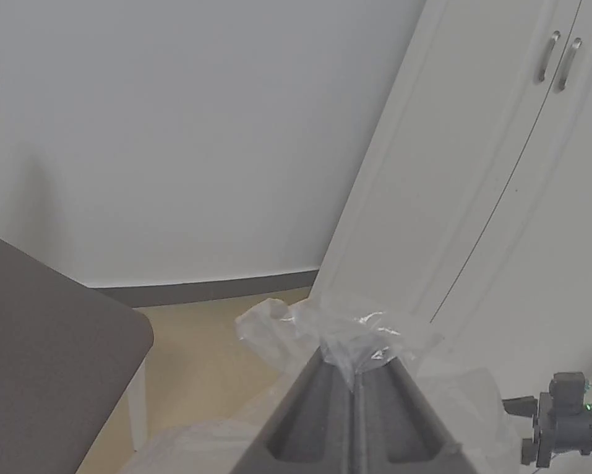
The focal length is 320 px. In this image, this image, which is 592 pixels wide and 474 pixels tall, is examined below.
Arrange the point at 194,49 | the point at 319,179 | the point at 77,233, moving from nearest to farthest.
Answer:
the point at 194,49 → the point at 77,233 → the point at 319,179

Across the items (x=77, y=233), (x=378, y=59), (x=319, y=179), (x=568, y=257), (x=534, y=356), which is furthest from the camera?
(x=319, y=179)

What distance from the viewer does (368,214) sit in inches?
33.75

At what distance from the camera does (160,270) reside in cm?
100.2

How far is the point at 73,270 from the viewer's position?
0.855 metres

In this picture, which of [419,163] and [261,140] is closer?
[419,163]

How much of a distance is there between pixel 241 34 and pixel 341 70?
0.336 metres

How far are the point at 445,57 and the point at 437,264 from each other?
19.37 inches

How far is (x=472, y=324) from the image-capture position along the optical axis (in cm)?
61.9

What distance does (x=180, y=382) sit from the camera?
0.871 metres

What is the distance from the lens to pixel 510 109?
1.660 feet

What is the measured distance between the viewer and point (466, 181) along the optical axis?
1.996 feet

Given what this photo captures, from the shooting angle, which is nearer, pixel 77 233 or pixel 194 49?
pixel 194 49

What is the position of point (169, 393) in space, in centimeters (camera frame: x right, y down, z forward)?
(-34.5, 42.5, 83.0)

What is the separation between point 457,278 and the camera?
64.4 centimetres

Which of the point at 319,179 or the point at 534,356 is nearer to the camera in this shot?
the point at 534,356

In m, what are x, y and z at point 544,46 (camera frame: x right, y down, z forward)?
(0.473, -0.353, 0.424)

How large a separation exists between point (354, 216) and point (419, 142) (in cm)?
28.9

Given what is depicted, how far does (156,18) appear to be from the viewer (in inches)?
23.19

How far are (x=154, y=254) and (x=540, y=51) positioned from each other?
111.7 cm

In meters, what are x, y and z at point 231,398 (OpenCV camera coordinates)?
(-0.187, 0.453, 0.875)

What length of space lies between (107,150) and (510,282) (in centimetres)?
94.7

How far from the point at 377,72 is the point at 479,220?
2.079 feet
